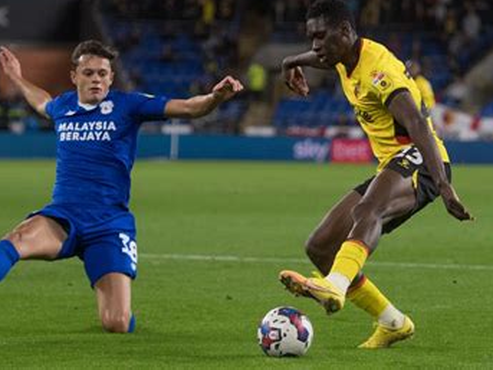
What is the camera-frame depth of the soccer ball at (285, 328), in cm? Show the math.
Opposite edges: (256, 331), (313, 331)
Physical size across the line of sight ≈ 33.2 cm
Size in the image = 313 - 256 = 57 px
Focal length ≈ 1440 px
Distance = focal length · physical size / size in the image = 1440 · 33.2 / 57 = 838.7 cm
